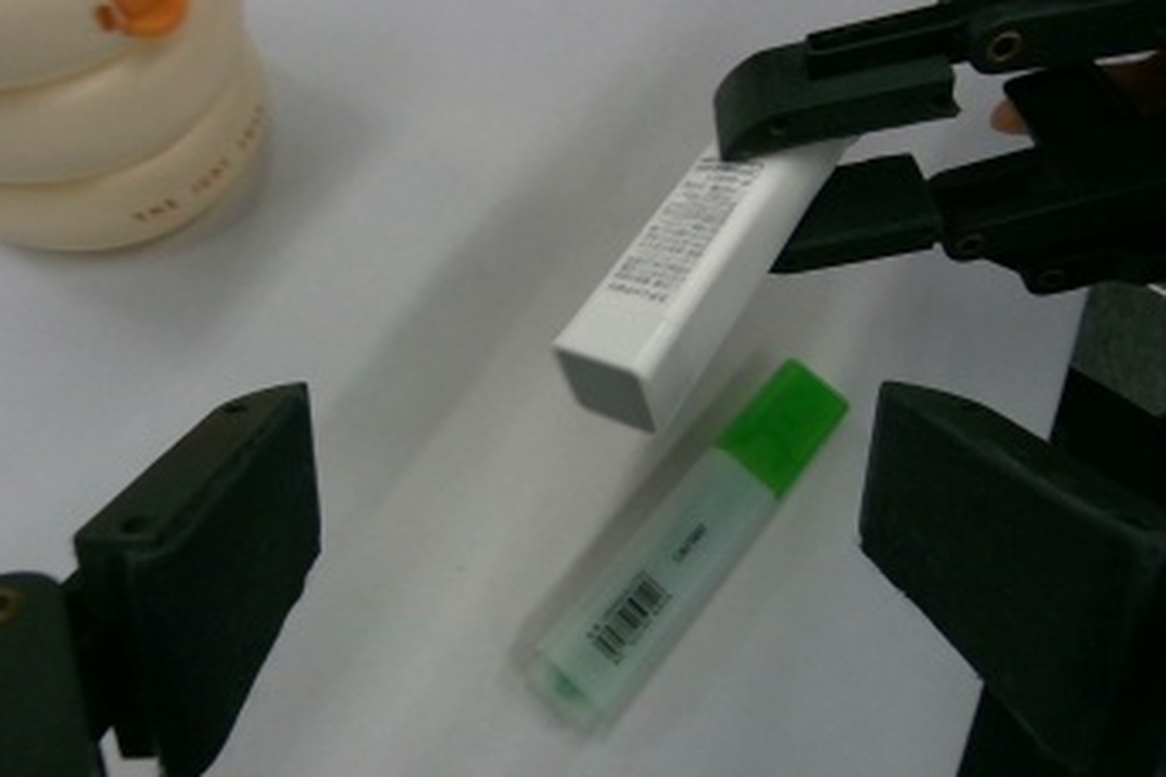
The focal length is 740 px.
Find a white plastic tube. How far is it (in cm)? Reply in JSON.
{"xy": [599, 650], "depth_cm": 18.2}
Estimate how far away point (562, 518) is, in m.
0.210
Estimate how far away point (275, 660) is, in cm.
18.7
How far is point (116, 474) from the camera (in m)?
0.199
